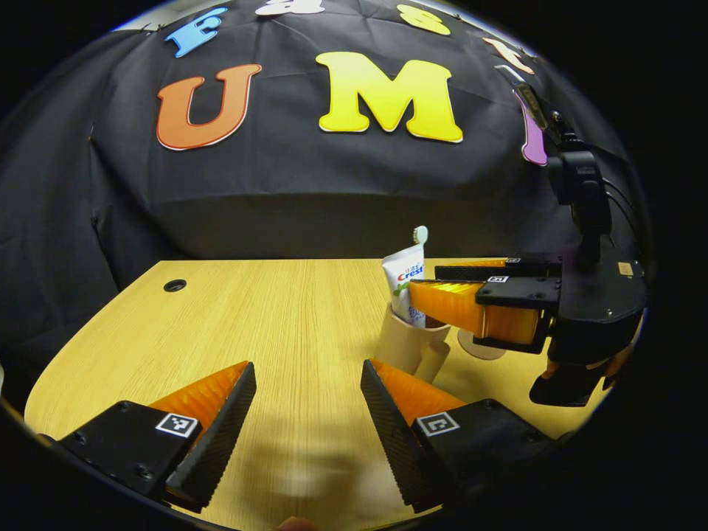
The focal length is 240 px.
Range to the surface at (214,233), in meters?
about 0.495m
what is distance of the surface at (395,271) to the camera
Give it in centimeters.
about 21.6cm
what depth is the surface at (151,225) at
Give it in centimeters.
about 43.8cm
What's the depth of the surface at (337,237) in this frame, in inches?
about 22.0in
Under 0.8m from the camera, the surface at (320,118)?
yes
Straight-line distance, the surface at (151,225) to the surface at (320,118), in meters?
about 0.522m
